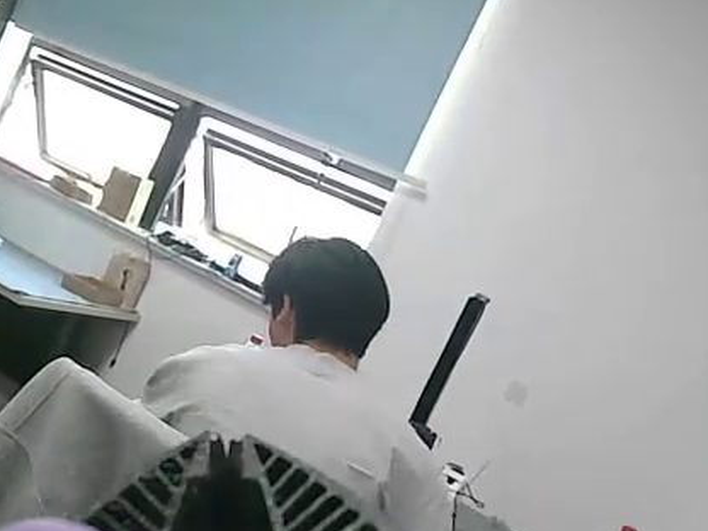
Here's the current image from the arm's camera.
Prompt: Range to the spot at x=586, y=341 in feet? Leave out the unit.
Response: 6.8

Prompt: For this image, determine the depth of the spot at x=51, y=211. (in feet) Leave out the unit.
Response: 9.3

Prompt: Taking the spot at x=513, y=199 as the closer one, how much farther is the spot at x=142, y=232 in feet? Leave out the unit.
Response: 1.6

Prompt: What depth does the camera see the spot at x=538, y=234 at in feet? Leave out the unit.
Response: 7.2

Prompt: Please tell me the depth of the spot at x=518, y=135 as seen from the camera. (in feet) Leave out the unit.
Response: 7.4

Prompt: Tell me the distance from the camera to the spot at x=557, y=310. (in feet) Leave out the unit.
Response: 7.0

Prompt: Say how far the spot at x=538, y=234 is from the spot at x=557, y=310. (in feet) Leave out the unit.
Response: 0.7

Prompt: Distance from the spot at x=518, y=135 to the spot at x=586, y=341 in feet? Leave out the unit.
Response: 2.0

